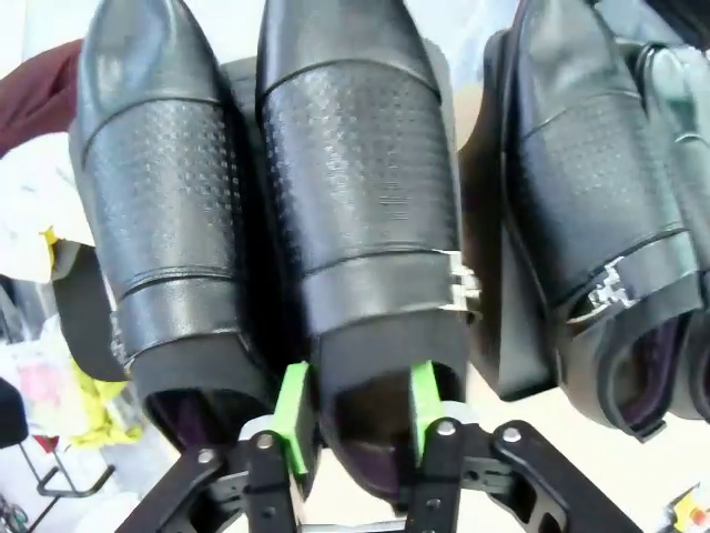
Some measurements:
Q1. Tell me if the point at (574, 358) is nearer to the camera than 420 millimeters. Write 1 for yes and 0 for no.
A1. 1

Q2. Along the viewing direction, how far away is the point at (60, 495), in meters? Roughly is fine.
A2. around 1.12 meters

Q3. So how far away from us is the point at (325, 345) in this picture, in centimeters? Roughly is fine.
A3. around 13 centimeters

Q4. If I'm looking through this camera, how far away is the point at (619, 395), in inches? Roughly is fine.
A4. around 8 inches

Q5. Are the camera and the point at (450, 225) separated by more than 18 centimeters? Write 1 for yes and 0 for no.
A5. 0

